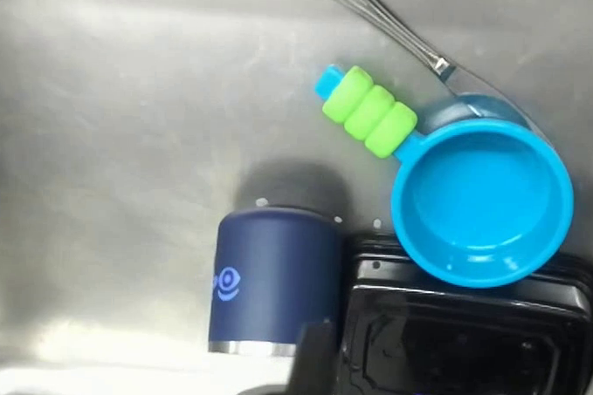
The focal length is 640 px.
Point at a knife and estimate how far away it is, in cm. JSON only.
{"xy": [374, 12], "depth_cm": 40.6}
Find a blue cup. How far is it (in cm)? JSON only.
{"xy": [276, 280], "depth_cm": 41.4}
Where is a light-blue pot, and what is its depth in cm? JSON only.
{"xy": [481, 201], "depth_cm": 46.8}
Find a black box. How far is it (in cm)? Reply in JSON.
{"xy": [474, 354], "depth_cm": 46.3}
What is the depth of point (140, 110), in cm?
44.9
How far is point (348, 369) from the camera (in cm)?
47.7
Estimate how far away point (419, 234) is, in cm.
45.1
